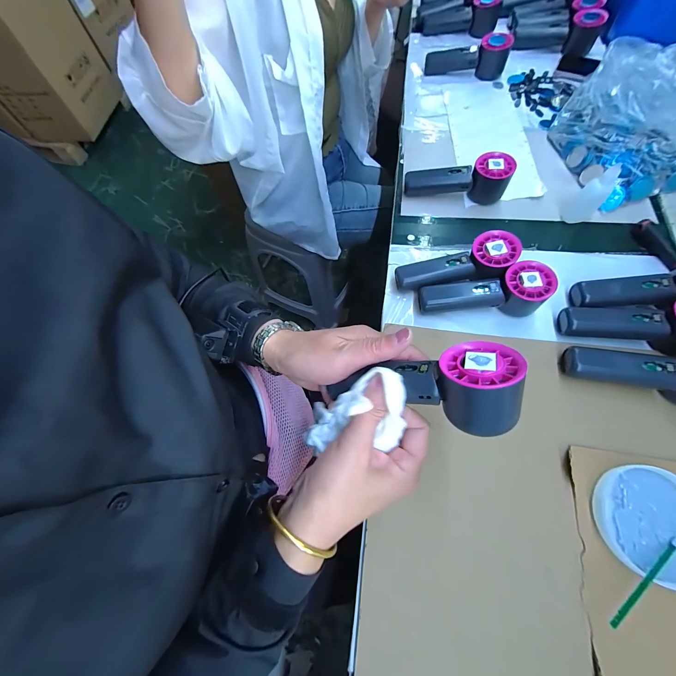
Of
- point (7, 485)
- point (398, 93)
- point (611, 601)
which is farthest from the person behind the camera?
point (398, 93)

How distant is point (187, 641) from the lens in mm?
211

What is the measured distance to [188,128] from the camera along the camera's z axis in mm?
401

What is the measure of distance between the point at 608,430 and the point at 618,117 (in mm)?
485

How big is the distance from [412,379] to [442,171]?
388mm

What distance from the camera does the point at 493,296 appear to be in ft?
1.222

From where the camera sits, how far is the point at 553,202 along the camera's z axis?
461 millimetres

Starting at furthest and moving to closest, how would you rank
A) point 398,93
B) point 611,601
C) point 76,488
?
point 398,93
point 611,601
point 76,488

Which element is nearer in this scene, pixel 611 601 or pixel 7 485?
pixel 7 485

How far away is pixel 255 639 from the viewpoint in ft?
0.672

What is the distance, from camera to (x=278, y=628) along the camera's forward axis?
0.684ft

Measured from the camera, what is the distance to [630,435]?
0.328 m

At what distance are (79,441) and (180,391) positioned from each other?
65mm

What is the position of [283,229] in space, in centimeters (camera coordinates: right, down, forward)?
(-13.2, -26.3, 71.2)

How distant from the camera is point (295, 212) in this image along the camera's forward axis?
671 mm

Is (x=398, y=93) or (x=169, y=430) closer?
(x=169, y=430)

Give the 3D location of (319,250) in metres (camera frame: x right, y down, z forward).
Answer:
(-0.047, -0.219, 0.740)

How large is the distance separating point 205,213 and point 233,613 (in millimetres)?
1621

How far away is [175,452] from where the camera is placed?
0.203 m

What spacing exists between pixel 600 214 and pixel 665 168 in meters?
0.109

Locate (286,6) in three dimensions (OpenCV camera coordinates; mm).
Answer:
(-77, -492, 437)

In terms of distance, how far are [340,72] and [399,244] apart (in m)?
0.470
